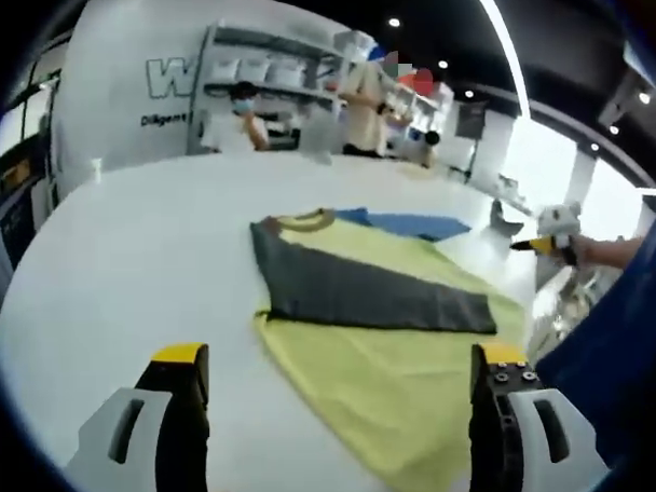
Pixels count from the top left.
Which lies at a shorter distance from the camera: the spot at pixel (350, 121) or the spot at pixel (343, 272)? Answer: The spot at pixel (343, 272), by the look of it.
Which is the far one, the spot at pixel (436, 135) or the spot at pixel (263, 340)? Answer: the spot at pixel (436, 135)
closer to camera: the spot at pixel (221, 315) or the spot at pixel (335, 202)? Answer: The spot at pixel (221, 315) is the nearer one.
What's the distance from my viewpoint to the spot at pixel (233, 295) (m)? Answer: I'd say 0.245 meters.
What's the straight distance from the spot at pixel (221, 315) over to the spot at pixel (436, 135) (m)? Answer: Looks like 2.717 meters.
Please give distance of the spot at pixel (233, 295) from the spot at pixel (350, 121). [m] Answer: Best guess: 1.563 meters.
